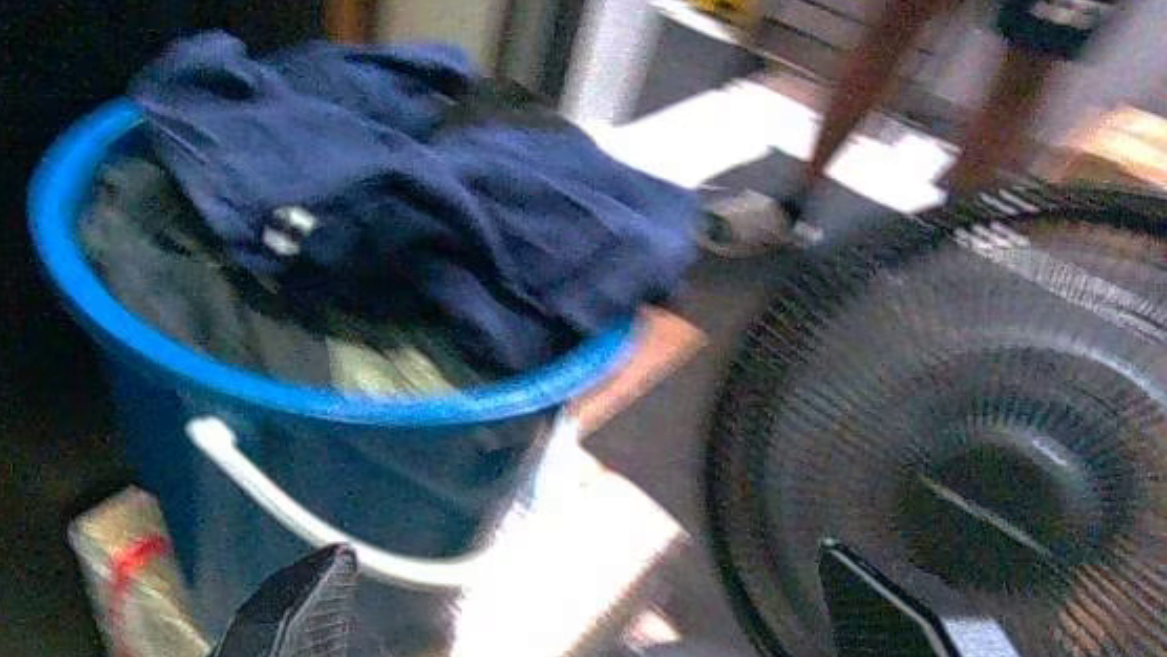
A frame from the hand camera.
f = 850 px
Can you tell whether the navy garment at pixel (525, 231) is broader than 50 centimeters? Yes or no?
No
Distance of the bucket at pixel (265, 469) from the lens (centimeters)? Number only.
39.5
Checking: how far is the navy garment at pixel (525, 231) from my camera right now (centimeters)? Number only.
43.7
